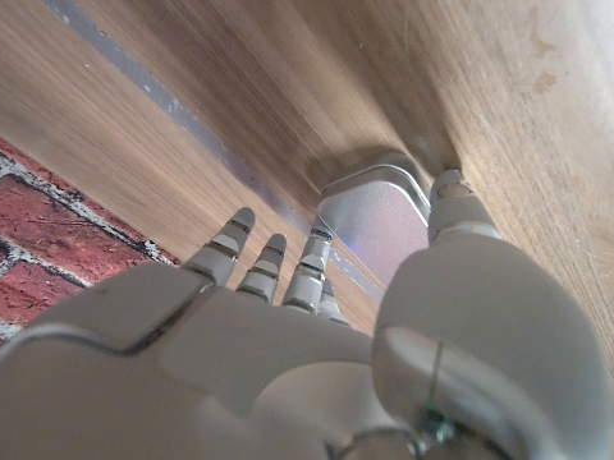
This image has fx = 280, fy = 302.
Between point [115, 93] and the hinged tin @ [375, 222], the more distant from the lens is point [115, 93].
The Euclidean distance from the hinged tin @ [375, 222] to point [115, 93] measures seven inches.
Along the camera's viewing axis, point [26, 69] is nine inches out.
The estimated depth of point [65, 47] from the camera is seven inches.
